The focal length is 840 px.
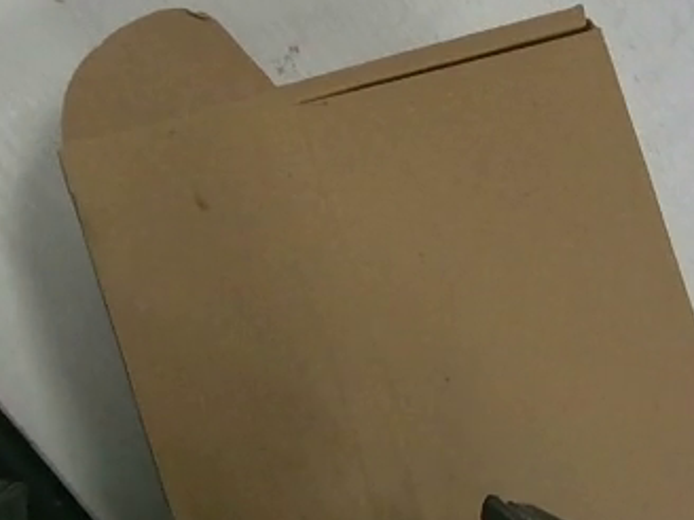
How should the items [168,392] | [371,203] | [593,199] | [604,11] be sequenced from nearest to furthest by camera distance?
[168,392] → [371,203] → [593,199] → [604,11]

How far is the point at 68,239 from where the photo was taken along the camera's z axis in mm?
201

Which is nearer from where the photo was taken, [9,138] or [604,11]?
[9,138]

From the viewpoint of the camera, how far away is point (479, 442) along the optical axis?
0.19 meters

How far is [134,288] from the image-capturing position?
159mm

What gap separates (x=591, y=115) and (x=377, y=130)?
5.7 cm

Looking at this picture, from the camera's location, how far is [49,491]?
19.6cm

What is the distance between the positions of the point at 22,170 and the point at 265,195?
69 millimetres

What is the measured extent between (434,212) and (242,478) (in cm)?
7.1

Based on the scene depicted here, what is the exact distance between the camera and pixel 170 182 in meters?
0.16

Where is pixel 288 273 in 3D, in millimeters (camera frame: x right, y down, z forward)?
(-12, 3, 172)

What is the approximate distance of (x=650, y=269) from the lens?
0.21m

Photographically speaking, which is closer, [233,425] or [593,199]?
[233,425]

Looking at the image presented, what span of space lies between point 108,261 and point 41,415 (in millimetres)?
61

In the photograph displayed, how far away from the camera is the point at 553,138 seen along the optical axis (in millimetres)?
203

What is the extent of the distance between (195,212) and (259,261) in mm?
16

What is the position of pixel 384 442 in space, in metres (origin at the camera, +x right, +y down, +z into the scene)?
(0.007, 0.038, 0.179)

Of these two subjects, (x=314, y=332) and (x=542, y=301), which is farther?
(x=542, y=301)

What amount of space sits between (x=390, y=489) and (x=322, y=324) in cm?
3.7

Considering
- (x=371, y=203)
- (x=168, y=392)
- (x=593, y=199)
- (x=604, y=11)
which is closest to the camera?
(x=168, y=392)

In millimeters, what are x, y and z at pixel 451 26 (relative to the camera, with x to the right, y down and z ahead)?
(32, -72, 257)

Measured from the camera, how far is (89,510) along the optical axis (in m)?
0.20

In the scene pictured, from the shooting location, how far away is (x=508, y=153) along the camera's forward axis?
0.648 ft
